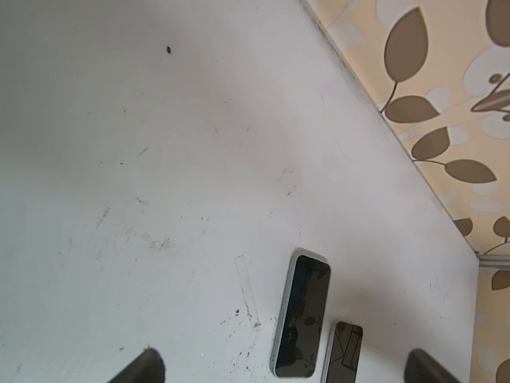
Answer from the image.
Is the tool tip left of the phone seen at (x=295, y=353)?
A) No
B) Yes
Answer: B
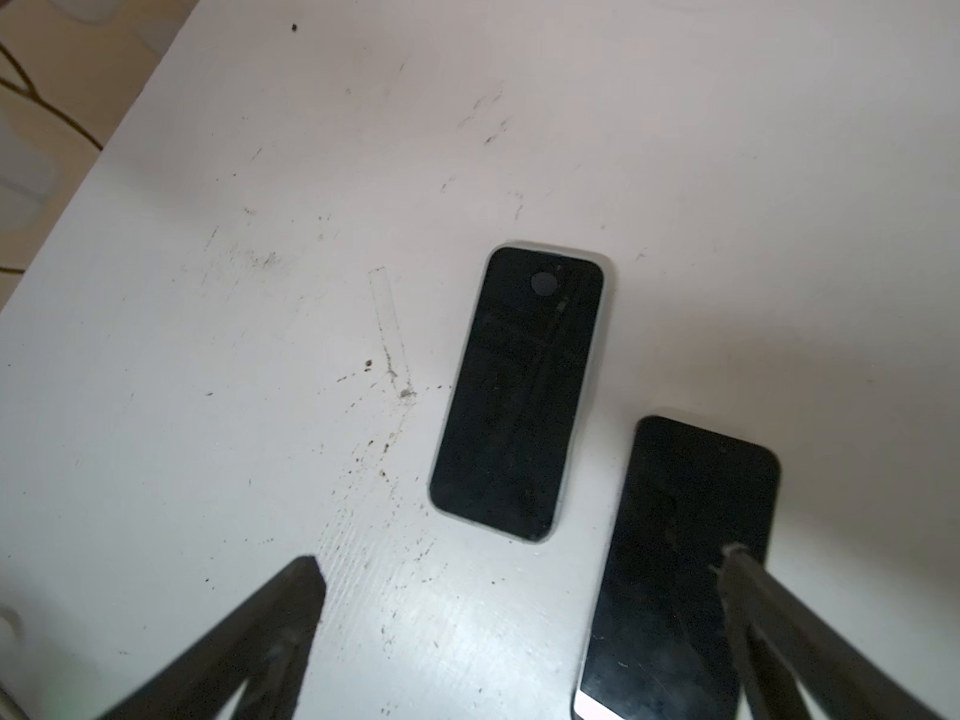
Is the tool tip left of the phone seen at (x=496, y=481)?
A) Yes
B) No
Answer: B
